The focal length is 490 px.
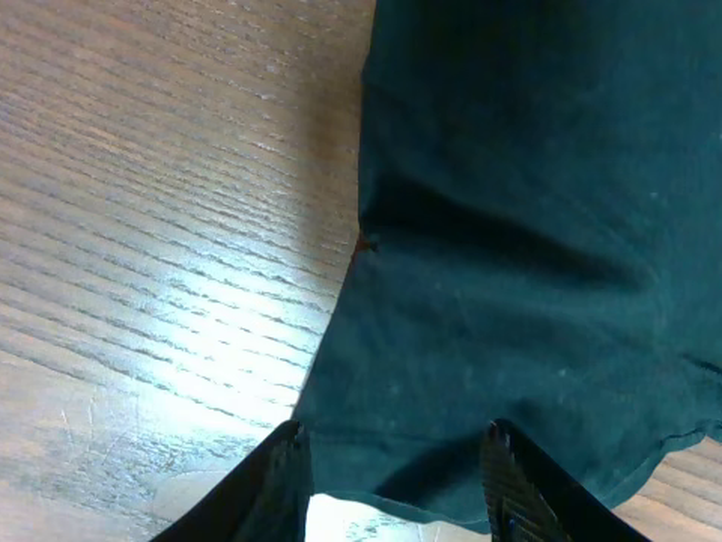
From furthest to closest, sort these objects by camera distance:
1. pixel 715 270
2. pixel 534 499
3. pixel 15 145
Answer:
1. pixel 715 270
2. pixel 15 145
3. pixel 534 499

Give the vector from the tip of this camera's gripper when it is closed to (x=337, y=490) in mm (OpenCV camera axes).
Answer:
(-15, 48, 88)

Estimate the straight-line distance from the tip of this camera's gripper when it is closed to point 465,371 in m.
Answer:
0.09

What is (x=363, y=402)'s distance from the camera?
6.95 inches

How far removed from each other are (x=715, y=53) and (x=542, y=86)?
62 millimetres

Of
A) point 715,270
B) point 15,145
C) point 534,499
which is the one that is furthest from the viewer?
point 715,270

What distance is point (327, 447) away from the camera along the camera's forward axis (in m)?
0.18

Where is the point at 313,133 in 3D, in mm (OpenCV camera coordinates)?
(-15, -43, 155)

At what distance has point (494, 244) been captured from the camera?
0.544 ft

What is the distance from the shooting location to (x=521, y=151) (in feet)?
0.52

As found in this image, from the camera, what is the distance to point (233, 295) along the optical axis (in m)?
0.17

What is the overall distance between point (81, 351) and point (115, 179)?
5.8 centimetres

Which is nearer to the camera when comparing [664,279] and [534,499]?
[534,499]

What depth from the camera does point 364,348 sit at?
0.17 metres

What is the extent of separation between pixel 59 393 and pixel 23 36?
4.35 inches

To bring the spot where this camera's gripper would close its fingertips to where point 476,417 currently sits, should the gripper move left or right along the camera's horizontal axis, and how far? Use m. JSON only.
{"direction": "right", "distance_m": 0.037}

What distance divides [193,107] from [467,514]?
174mm

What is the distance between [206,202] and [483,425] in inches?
4.96

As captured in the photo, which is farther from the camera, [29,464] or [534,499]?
[29,464]

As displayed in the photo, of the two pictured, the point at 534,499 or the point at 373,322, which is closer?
the point at 534,499

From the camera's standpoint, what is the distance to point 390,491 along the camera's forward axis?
0.604 feet

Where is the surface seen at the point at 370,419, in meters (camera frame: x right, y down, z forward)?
(0.004, 0.054, 0.178)

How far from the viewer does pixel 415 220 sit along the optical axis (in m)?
0.16

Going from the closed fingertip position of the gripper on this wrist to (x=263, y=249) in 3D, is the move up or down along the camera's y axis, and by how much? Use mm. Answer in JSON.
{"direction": "up", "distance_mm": 41}

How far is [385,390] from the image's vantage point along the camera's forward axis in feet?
0.58

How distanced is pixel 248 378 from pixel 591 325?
0.410 ft

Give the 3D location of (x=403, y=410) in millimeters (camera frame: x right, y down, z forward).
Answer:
(16, 51, 178)
